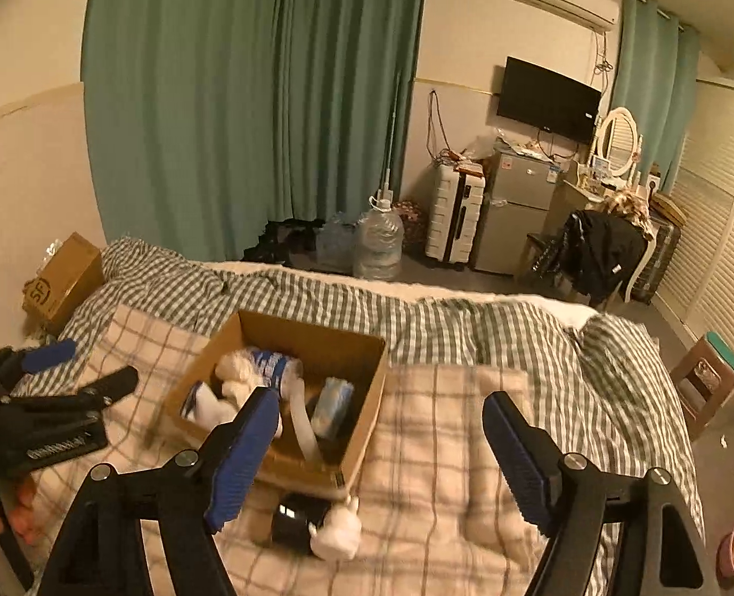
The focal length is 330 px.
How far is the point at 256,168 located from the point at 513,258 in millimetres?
1759

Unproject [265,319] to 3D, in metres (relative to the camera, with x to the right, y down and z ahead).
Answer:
(-0.139, 0.029, 0.436)

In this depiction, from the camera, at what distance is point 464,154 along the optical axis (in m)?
1.860

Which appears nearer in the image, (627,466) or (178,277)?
(627,466)

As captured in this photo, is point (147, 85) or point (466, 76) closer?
point (147, 85)

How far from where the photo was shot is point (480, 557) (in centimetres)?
25.4

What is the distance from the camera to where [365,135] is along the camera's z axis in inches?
82.43

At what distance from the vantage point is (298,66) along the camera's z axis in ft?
5.909

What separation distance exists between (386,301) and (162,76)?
3.863 ft

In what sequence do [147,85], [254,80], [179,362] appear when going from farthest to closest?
[254,80], [147,85], [179,362]

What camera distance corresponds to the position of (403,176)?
7.238 ft

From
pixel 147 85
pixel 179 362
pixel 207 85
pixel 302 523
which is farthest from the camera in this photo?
pixel 207 85

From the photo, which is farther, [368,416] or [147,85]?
[147,85]

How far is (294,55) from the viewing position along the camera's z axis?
1.749 metres

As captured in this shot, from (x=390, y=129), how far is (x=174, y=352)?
208.3 cm

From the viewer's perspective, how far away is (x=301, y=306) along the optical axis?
0.579 metres

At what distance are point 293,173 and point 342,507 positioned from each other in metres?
2.328

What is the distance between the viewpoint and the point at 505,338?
481mm

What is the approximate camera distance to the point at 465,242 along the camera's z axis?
194.3cm

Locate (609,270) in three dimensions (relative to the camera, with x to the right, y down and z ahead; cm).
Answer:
(99.6, -12.0, 108.4)

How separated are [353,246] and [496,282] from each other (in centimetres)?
92.8

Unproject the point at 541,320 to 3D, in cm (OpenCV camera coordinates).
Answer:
(30.0, 3.8, 50.9)

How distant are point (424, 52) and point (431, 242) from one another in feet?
4.275
